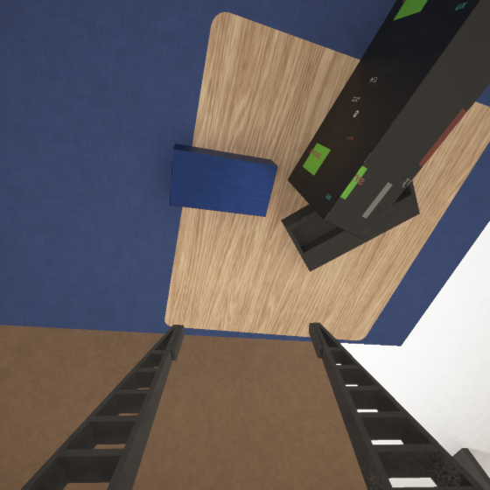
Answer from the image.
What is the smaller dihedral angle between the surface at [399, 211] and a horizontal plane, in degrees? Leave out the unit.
0
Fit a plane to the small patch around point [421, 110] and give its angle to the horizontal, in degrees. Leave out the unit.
0
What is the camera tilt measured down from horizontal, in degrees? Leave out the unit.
59
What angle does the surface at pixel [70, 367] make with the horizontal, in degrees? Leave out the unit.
90
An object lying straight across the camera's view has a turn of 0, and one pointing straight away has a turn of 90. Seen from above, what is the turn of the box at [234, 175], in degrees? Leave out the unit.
11
